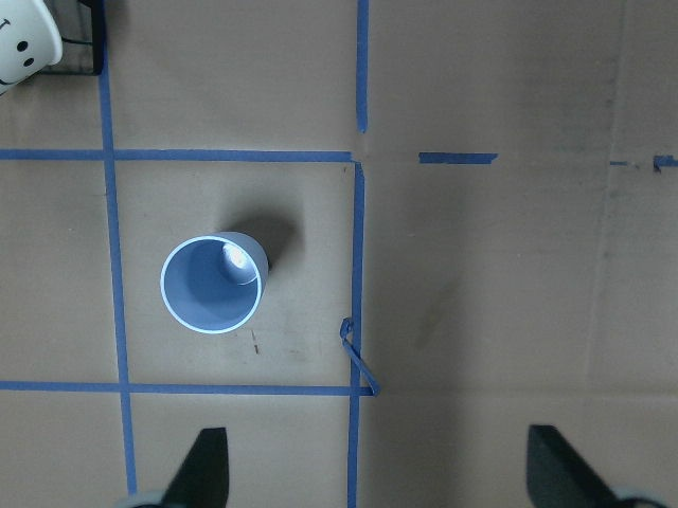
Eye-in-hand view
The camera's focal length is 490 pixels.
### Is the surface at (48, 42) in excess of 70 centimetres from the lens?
no

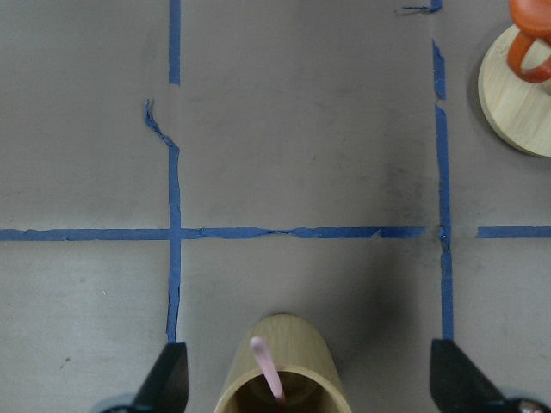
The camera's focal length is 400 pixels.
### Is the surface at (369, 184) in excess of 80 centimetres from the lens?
no

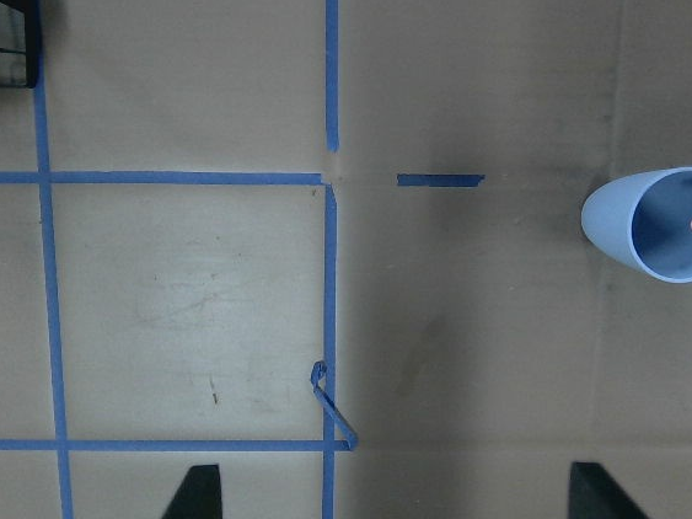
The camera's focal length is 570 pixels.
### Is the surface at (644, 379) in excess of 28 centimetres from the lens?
yes

